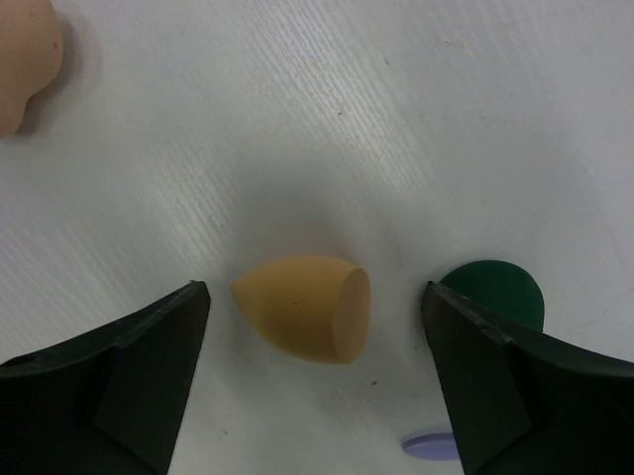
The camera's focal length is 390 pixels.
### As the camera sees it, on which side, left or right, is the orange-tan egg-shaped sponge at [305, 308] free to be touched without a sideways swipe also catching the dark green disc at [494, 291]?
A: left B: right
A: left

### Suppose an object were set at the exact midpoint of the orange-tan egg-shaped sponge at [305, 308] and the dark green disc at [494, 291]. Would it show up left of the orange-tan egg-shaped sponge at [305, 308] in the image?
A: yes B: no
B: no

